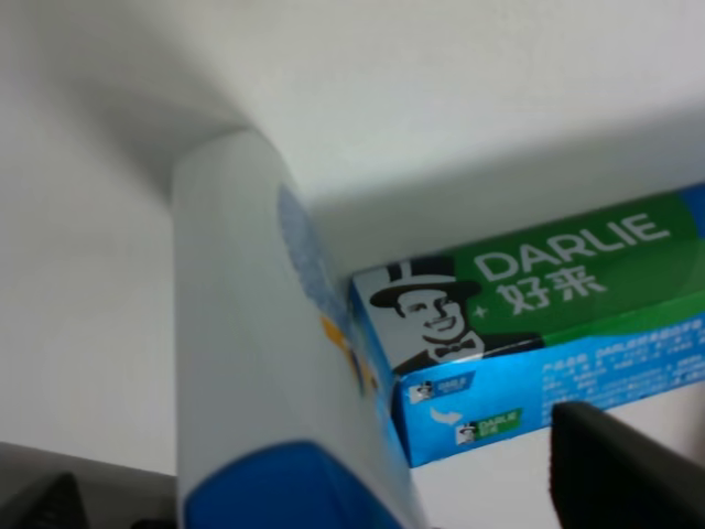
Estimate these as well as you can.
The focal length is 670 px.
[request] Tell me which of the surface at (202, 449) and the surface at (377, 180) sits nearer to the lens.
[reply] the surface at (202, 449)
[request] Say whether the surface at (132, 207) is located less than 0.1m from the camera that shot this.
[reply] No.
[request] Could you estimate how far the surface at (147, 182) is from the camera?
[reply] Close to 0.197m.
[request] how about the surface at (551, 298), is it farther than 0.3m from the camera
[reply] No.
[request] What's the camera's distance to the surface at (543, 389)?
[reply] Close to 0.208m.
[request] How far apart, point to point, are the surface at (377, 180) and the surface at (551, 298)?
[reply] About 0.066m apart.
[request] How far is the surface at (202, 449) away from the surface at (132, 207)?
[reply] roughly 0.115m
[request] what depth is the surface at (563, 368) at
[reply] Estimated at 0.205m.
